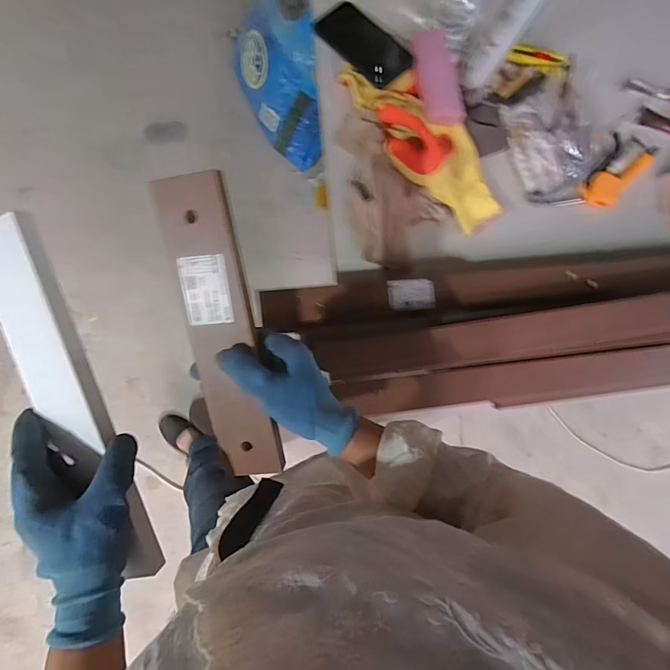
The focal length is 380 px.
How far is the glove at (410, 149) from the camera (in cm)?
58.0
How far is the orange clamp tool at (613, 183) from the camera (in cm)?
64.5
